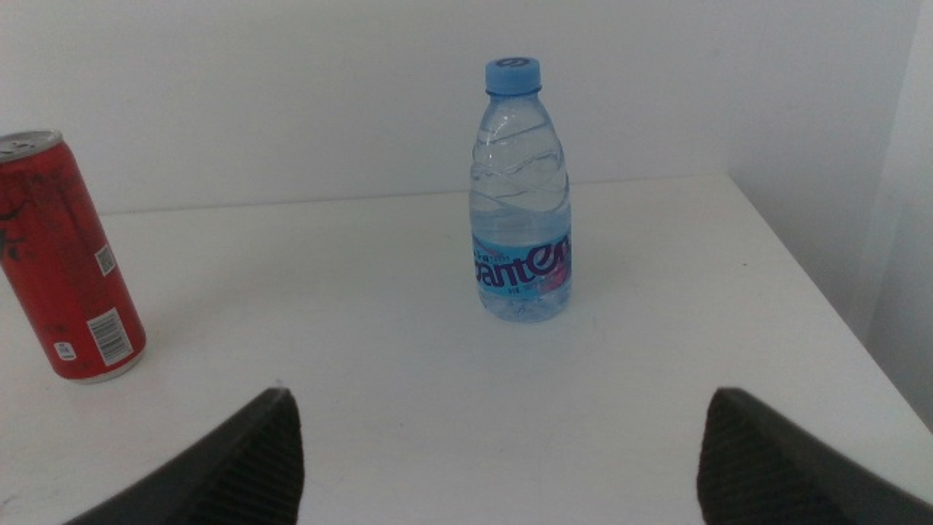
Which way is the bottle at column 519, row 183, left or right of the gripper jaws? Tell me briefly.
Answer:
From what I can see, right.
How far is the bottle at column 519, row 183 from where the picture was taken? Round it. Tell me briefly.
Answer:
39 cm from the camera.
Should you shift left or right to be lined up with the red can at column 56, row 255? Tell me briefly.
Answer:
The red can at column 56, row 255? left.
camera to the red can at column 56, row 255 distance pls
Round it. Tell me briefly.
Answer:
38 cm or so.
